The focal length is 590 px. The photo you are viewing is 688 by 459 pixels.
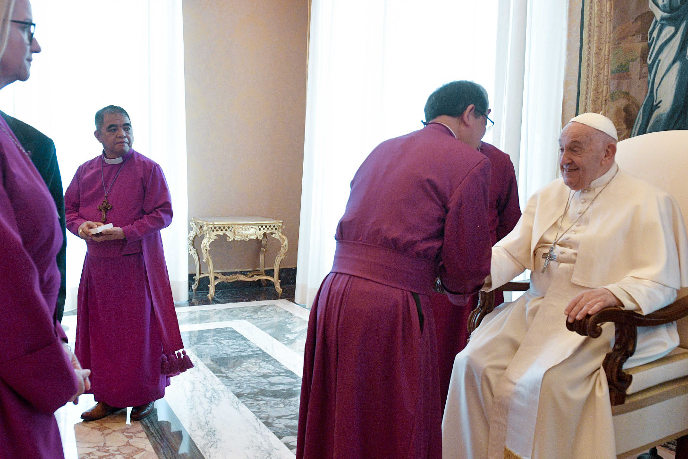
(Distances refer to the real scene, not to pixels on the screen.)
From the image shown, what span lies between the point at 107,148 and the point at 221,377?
181 cm

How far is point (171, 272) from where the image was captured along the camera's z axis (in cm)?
663

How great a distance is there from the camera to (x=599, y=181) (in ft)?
8.67

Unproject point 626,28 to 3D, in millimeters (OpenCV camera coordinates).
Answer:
(1531, -1093, 3314)

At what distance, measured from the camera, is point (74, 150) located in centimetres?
611

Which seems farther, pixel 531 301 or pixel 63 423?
pixel 63 423

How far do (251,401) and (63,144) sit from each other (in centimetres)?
384

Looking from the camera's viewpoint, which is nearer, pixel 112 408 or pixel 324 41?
pixel 112 408

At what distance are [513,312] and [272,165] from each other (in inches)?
209

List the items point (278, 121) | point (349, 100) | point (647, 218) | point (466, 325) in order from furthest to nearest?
point (278, 121), point (349, 100), point (466, 325), point (647, 218)

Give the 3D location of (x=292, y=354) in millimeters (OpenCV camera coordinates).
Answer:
(-427, 1030, 4816)

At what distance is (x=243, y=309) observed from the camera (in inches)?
250

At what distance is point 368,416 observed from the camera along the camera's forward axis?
1867mm

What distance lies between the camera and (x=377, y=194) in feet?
6.25

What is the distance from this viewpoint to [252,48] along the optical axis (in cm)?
735

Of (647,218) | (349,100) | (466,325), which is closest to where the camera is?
(647,218)

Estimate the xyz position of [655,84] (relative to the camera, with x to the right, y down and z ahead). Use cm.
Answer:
(162, -75, 319)

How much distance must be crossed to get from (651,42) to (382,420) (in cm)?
256

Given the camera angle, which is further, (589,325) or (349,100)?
(349,100)

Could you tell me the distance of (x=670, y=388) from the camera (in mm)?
2419

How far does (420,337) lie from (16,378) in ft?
3.74

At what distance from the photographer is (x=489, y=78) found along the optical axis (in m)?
4.31

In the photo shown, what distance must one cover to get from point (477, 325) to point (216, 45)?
552cm
